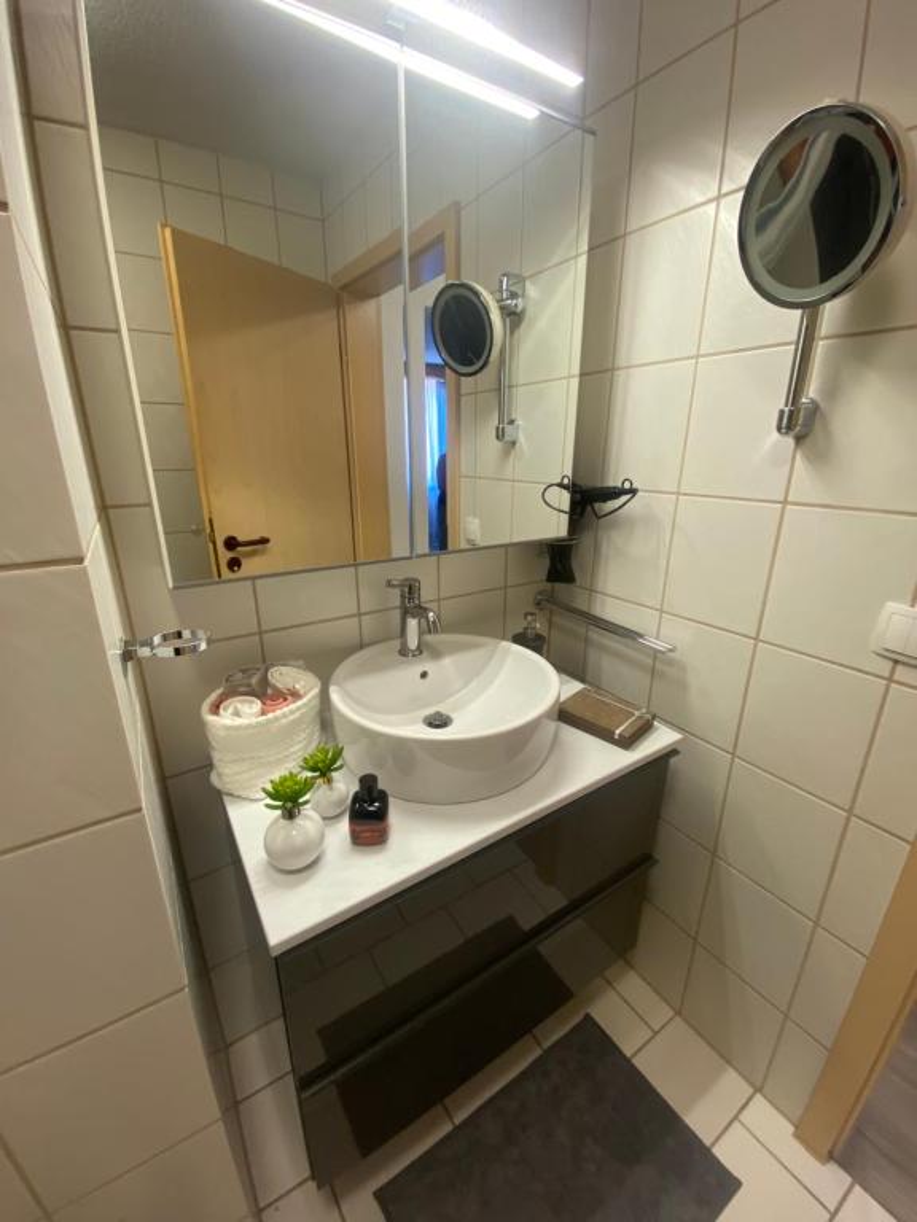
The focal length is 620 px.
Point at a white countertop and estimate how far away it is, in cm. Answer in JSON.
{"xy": [417, 836], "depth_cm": 92.0}
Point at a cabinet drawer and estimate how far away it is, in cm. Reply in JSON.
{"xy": [459, 925], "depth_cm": 99.7}
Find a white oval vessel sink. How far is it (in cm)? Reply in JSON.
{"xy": [467, 721], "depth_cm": 119.9}
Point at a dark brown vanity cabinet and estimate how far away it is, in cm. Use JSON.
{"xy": [462, 968], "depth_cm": 104.8}
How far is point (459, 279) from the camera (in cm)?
115.6
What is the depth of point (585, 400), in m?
1.280
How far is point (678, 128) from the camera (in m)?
1.015
